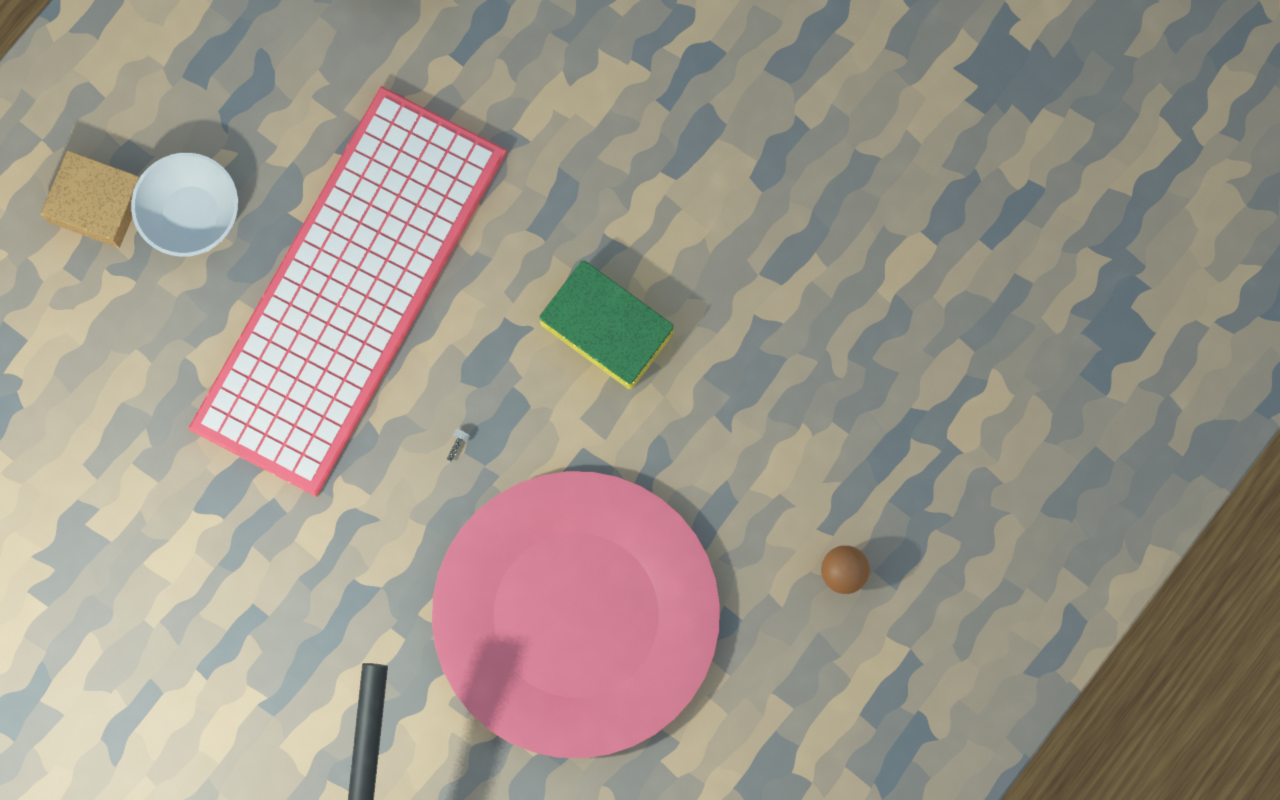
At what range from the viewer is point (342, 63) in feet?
8.648

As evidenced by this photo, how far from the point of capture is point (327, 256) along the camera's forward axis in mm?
2585

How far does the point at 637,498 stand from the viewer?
8.351 ft

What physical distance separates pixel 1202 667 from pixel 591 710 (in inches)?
43.23

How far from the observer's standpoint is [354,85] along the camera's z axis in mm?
2632

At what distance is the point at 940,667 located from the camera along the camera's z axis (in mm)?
2530

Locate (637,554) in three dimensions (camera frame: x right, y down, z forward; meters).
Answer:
(-0.002, 0.137, 2.546)

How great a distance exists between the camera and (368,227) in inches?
102.09

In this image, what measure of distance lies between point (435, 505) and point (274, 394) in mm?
174

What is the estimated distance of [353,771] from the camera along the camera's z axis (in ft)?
7.849

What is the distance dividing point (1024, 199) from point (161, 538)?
0.833 m

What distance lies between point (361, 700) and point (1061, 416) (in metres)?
0.676

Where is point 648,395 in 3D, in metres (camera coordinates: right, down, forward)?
(0.008, -0.004, 2.577)

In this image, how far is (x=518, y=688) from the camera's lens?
8.277ft
